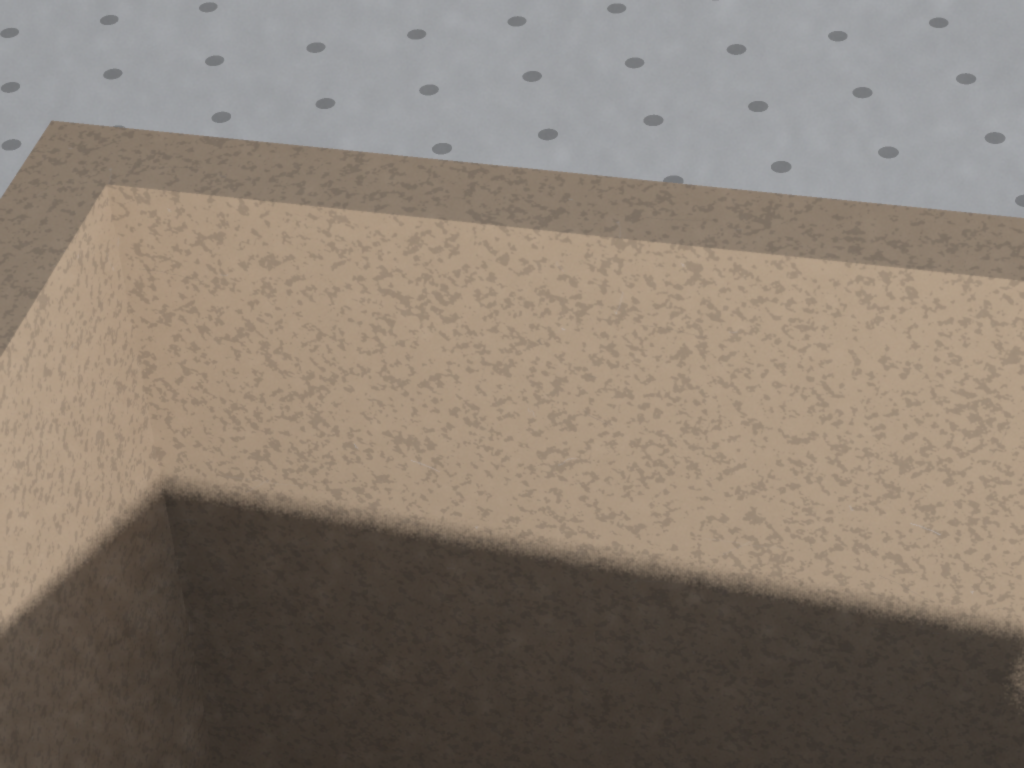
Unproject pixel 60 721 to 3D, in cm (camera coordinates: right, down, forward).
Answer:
(-5.0, 3.8, 31.7)

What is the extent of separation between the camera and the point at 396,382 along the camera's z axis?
320 millimetres

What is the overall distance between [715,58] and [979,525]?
0.331 metres

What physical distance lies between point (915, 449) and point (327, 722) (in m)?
0.093

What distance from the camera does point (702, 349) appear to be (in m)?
0.306

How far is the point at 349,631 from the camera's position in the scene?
34.8 cm

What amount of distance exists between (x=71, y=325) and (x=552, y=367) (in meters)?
0.052

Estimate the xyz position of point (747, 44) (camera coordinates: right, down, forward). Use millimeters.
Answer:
(52, -75, 634)

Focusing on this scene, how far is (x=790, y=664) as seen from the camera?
33.3 cm

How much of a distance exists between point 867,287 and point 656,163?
0.309 meters

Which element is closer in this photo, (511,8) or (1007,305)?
(1007,305)

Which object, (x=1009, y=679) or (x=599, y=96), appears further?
(x=599, y=96)

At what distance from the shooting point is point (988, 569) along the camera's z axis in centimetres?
31.5

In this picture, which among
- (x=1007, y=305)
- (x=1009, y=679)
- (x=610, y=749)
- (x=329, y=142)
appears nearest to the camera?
(x=1007, y=305)

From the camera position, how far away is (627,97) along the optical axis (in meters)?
0.621

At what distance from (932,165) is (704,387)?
0.297m

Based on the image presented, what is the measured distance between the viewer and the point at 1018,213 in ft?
1.903

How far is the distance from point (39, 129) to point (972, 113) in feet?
0.664

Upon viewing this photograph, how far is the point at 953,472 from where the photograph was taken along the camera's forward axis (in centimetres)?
30.8

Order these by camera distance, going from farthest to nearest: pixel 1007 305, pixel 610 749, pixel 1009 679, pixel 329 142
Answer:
pixel 329 142 → pixel 610 749 → pixel 1009 679 → pixel 1007 305

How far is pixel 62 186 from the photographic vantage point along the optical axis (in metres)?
0.312

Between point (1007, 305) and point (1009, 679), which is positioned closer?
point (1007, 305)

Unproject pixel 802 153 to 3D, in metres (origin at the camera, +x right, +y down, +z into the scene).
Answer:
(0.061, -0.049, 0.601)
